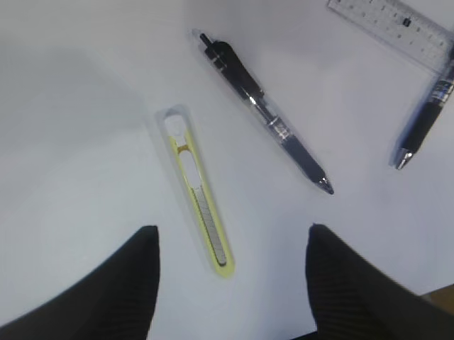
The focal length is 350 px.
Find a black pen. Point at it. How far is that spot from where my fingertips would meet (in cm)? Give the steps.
Where the fingertips would meet: at (233, 249), depth ≈ 12.0 cm
Black pen: at (220, 52), depth ≈ 22.9 cm
Ahead = object depth − fingertip depth = 22.9 − 12.0 = 10.9 cm
Right of the fingertips ≈ -0.7 cm
Down from the fingertips ≈ -10.1 cm
Distance = √(ahead² + right² + down²) = √(10.9² + (-0.7)² + (-10.1)²) = 14.9 cm
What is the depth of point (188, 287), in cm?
26.7
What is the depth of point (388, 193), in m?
0.273
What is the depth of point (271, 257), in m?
0.271
